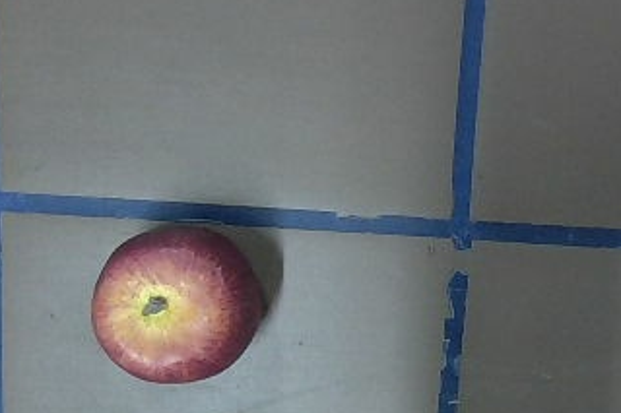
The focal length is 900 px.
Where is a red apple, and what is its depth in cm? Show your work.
Location: (177, 309)
Edge pixels: (96, 331), (256, 278)
Span in pixels = √((256 − 96)² + (331 − 278)²) = 169 px
Actual span ≈ 7.6 cm
Depth = focal length × actual span ÷ span in pixels = 900 × 7.6 ÷ 169 = 40.5 cm
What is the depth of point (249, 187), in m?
0.452
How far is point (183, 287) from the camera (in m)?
0.401
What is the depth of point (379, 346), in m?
0.465
